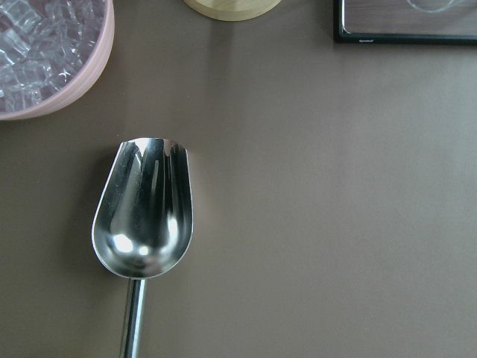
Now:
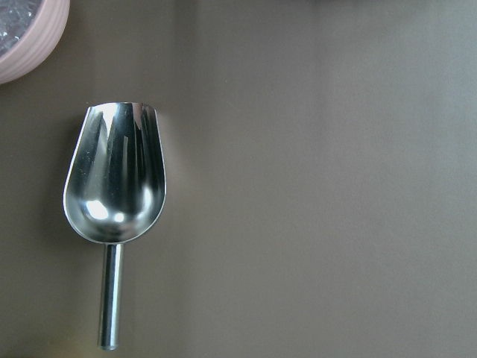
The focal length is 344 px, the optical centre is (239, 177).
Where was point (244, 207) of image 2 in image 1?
[262, 246]
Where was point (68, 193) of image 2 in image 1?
[97, 225]
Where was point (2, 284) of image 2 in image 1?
[18, 308]
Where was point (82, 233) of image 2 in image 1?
[108, 266]
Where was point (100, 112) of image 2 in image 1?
[132, 147]
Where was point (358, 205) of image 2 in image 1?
[370, 251]
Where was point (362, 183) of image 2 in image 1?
[376, 230]
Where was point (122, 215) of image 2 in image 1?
[147, 248]
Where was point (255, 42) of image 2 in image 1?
[283, 89]
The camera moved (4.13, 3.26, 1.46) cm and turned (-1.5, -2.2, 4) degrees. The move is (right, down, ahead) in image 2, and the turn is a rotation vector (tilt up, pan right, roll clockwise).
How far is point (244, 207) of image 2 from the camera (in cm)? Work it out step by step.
Match in image 1: (262, 246)
Lens distortion: small
Corrected for the turn = (262, 246) rotated by (1.5, 2.2, -4) degrees = (280, 235)
Shift in x = 280 − 244 = 36 px
Pixels from centre = 280 − 239 = 41 px
Depth = (focal length × move right − pixels from centre × move ahead) ÷ shift = (344 × 4.13 − 41 × 1.46) ÷ 36 = (1420.72 − 59.86) ÷ 36 = 1360.86 ÷ 36 = 37.8 cm
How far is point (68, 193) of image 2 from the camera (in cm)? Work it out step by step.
Match in image 1: (97, 225)
Lens distortion: small
Corrected for the turn = (97, 225) rotated by (1.5, 2.2, -4) degrees = (116, 224)
Shift in x = 116 − 68 = 48 px
Pixels from centre = 116 − 239 = -123 px
Depth = (focal length × move right − pixels from centre × move ahead) ÷ shift = (344 × 4.13 − (-123) × 1.46) ÷ 48 = (1420.72 − (-179.58)) ÷ 48 = 1600.3 ÷ 48 = 33.3 cm
